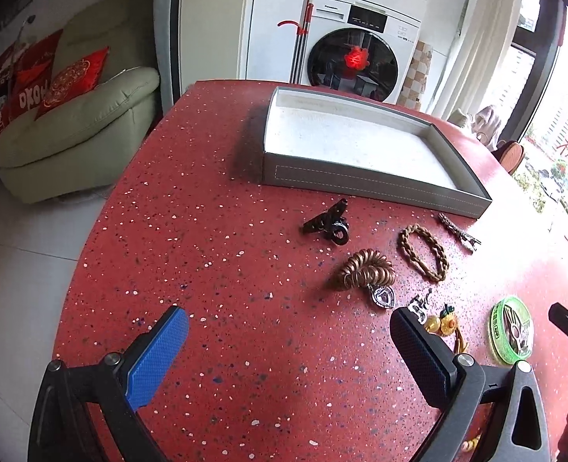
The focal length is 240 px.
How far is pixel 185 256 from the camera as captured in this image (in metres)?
0.173

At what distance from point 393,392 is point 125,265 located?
8.54 inches

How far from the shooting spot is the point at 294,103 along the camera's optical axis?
0.352m

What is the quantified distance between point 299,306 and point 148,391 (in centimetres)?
11.2

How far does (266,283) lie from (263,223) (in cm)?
5.5

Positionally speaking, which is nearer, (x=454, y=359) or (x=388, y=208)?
(x=454, y=359)

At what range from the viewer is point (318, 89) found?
0.453 m

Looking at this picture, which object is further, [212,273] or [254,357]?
[212,273]

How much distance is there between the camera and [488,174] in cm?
35.8

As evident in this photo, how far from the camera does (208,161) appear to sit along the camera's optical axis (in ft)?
0.814

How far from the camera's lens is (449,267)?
19.3 cm

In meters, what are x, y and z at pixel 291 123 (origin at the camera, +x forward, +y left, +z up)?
(0.317, -0.010, 0.151)

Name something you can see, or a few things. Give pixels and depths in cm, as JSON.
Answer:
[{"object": "grey tray", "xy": [368, 182], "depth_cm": 21.9}, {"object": "red speckled table", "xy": [215, 268], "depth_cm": 16.9}]

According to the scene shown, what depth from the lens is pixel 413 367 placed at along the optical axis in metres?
0.077

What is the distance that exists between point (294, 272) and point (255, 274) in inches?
1.11

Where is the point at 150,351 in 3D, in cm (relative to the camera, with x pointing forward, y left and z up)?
(7.1, 5.0, -4.4)

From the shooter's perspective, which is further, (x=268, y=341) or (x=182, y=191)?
(x=182, y=191)

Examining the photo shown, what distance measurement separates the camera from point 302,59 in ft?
2.811
